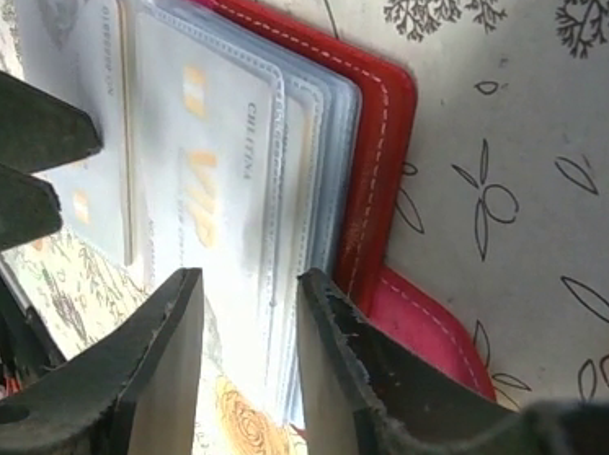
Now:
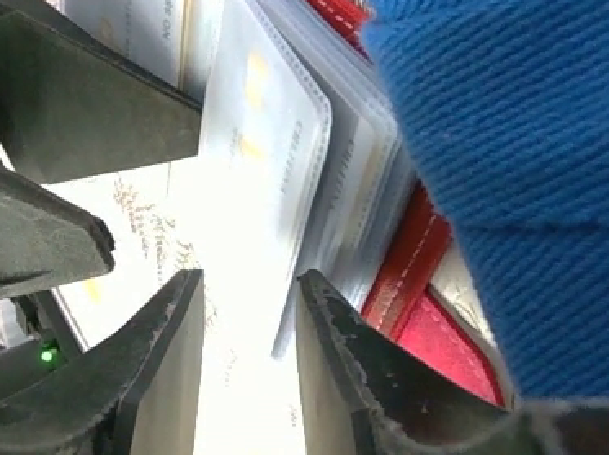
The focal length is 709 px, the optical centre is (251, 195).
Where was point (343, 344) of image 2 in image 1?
on the gripper
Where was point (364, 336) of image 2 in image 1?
on the gripper
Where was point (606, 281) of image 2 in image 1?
moved
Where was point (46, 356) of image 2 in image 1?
out of view
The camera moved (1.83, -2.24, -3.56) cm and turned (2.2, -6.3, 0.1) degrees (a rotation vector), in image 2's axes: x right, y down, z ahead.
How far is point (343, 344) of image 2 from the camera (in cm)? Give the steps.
Same point in image 1: it moves with the camera, so can't triangulate
Depth ≈ 9.8 cm
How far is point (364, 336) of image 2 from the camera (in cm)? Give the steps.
Same point in image 1: it moves with the camera, so can't triangulate
Depth ≈ 10.2 cm
